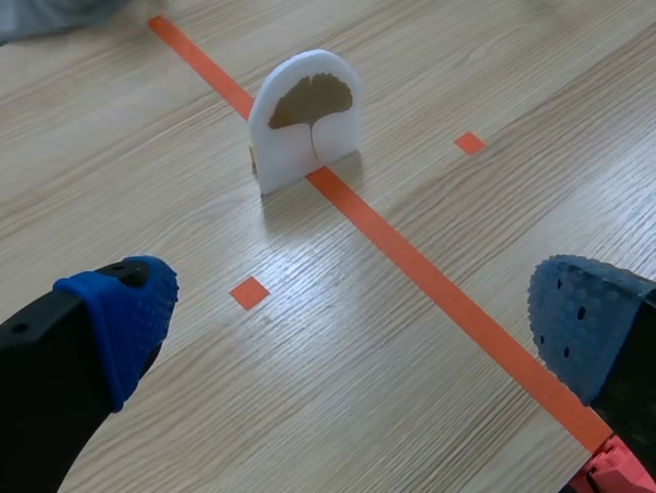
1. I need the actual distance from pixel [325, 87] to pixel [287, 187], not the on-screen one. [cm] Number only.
8.3
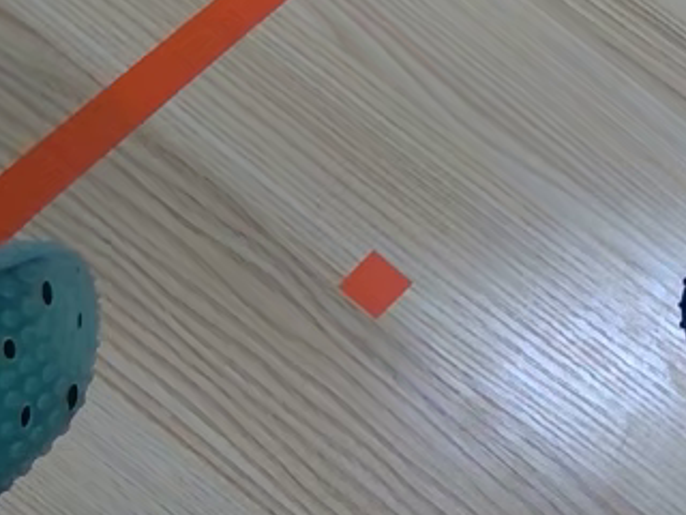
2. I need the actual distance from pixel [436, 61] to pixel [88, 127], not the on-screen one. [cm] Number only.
13.8
